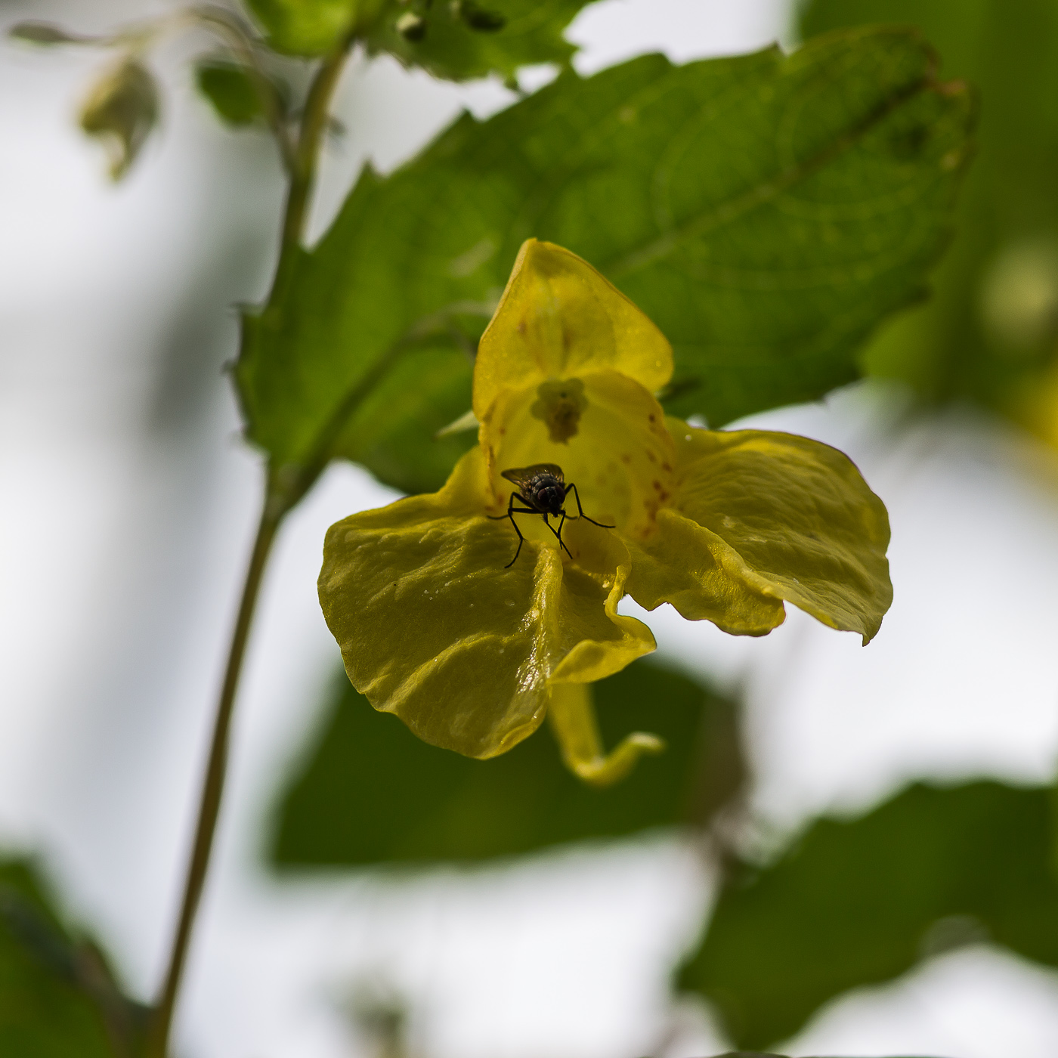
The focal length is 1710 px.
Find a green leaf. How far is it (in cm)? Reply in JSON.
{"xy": [645, 204], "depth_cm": 10.3}
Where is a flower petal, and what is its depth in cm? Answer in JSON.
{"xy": [465, 617], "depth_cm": 8.3}
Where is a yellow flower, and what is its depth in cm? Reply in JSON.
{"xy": [569, 590], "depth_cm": 8.6}
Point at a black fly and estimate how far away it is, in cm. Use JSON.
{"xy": [541, 500], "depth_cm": 9.1}
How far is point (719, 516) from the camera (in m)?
0.088
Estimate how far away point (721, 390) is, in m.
0.105
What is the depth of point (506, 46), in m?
0.100
